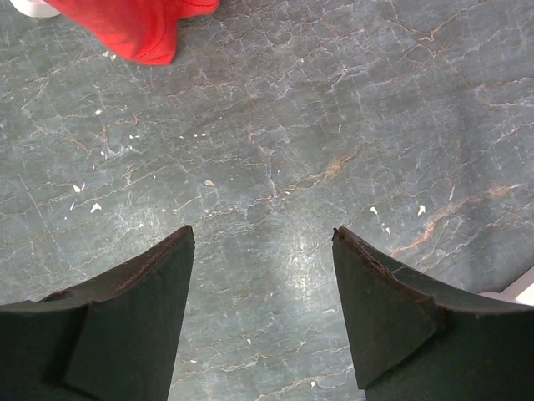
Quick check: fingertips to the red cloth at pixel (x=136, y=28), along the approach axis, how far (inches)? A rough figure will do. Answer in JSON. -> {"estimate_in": 7}
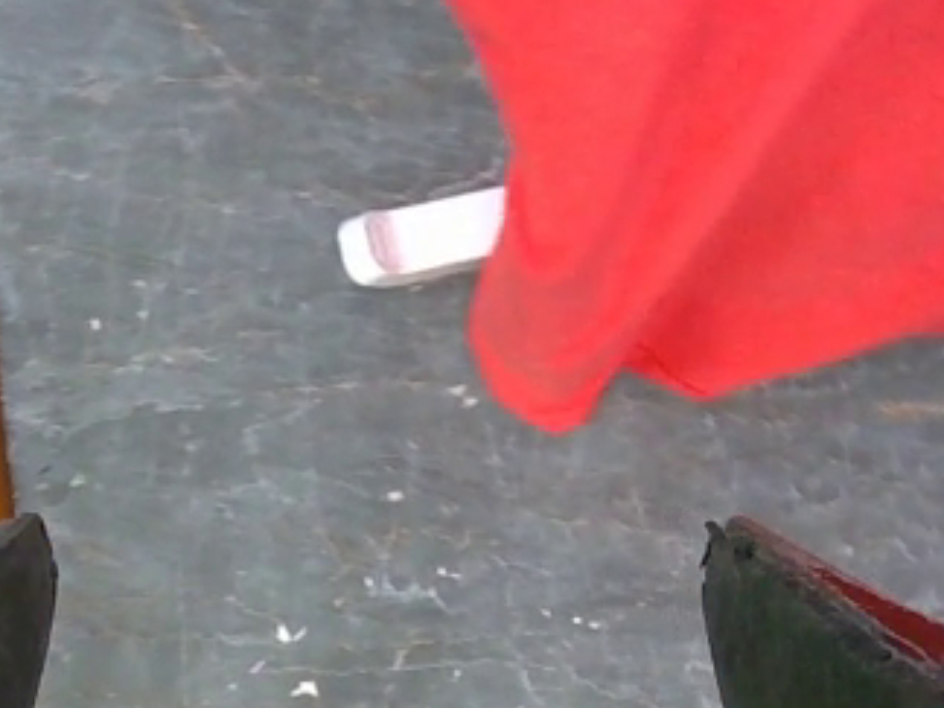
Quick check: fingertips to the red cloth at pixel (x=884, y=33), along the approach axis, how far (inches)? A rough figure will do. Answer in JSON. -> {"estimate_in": 5}
